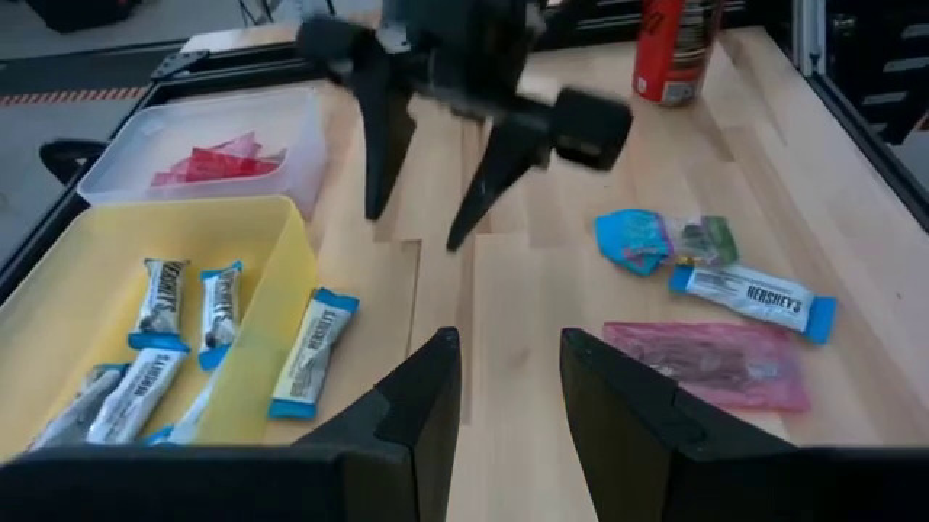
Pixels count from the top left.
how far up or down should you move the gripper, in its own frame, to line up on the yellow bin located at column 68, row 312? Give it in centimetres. Shift 10cm down.
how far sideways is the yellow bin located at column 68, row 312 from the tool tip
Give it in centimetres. Should be 32cm left.
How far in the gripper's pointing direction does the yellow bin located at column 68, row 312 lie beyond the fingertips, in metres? About 0.22m.
